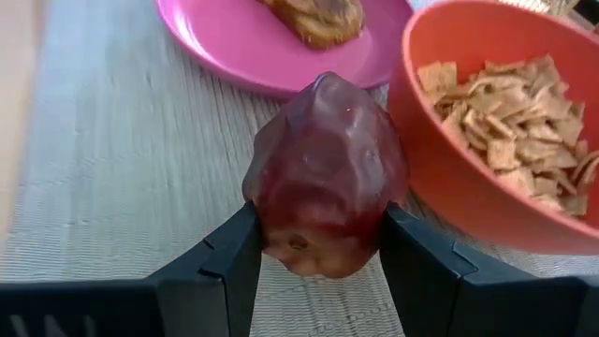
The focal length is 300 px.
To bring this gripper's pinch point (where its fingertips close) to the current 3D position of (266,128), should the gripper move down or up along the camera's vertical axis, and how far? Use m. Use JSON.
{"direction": "up", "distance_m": 0.032}

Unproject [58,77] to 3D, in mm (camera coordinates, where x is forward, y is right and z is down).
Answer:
(187, -149, -56)

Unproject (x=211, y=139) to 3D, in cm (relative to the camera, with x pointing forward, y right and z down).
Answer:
(18.2, -5.2, -1.6)

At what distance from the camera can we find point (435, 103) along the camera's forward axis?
18.9 centimetres

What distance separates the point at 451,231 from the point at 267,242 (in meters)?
0.129

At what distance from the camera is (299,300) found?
0.143 meters

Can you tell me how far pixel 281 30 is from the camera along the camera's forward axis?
23.8 centimetres

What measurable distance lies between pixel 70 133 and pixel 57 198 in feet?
0.133

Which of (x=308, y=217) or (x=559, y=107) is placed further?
(x=559, y=107)

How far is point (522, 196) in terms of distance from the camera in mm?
106

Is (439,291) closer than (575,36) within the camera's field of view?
Yes

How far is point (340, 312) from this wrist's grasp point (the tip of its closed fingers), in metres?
0.062

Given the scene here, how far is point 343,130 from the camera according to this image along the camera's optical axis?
93mm

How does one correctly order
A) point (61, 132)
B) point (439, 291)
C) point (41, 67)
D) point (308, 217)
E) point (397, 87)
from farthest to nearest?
point (41, 67) → point (61, 132) → point (397, 87) → point (308, 217) → point (439, 291)

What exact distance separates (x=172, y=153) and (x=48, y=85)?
9.1 centimetres

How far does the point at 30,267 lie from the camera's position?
13.1cm

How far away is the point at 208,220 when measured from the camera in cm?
15.6

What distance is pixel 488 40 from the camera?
0.197m

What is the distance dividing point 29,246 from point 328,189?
14.1cm

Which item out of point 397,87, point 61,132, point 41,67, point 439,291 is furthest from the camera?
point 41,67

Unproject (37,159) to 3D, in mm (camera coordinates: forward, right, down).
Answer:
(157, -136, -4)

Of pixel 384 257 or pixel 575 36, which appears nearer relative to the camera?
pixel 384 257

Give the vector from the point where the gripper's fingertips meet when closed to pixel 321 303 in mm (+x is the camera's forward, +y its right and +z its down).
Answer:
(35, 1, 46)

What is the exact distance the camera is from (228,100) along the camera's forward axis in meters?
0.199

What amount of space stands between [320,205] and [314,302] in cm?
7.7

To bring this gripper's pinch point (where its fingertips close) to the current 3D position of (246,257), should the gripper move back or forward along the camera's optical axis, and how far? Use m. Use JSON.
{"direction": "back", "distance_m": 0.033}
